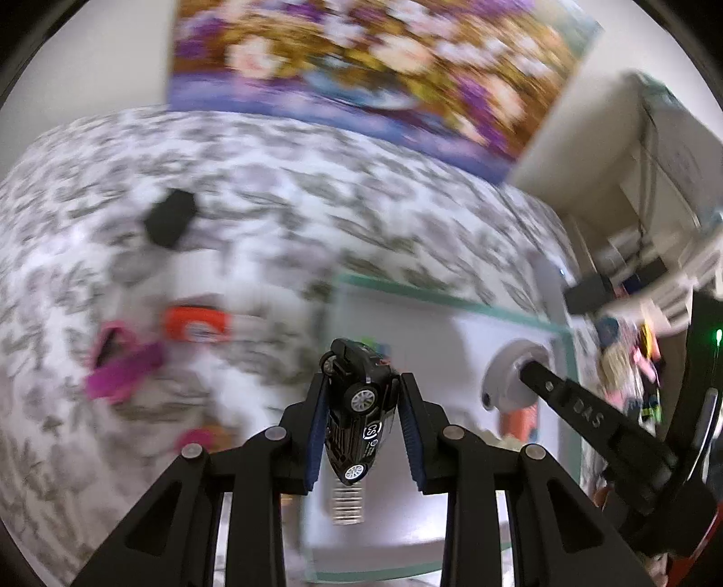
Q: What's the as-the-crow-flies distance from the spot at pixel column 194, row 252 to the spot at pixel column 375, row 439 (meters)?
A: 0.186
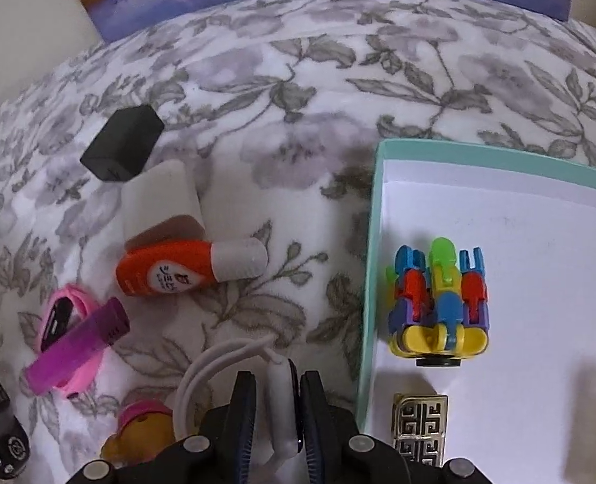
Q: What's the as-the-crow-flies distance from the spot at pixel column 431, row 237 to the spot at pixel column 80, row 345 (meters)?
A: 0.180
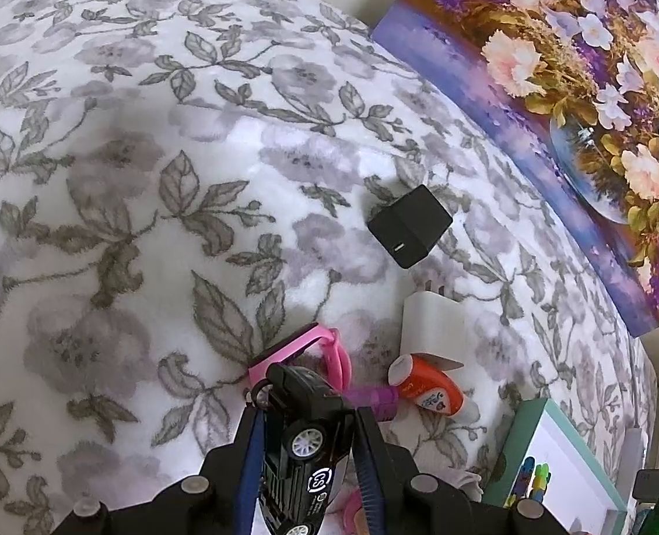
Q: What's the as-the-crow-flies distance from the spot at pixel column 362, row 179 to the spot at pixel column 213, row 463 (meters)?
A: 0.232
